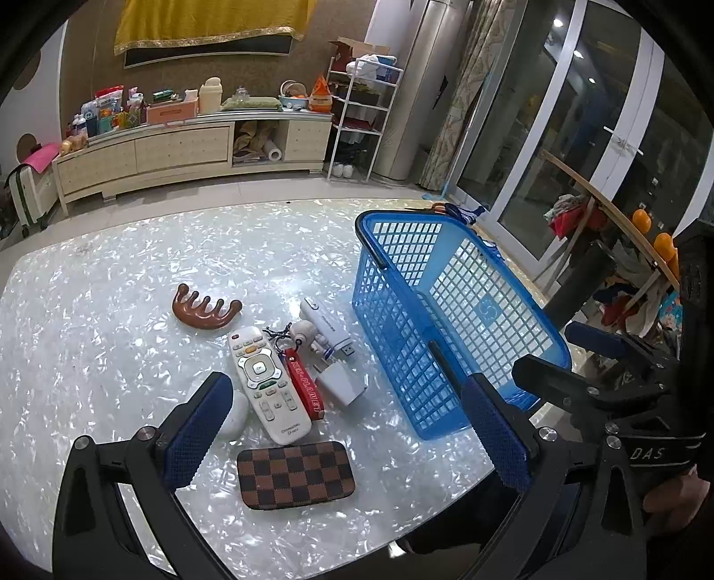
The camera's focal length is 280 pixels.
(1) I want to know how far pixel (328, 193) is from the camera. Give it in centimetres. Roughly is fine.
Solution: 167 cm.
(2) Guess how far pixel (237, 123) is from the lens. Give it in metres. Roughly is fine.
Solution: 1.36 m.
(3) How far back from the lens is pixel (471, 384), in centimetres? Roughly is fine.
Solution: 10 cm.
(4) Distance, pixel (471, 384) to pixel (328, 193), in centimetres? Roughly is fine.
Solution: 173 cm.
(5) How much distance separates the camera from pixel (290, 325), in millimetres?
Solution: 336 mm.
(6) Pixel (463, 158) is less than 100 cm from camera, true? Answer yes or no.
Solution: No.
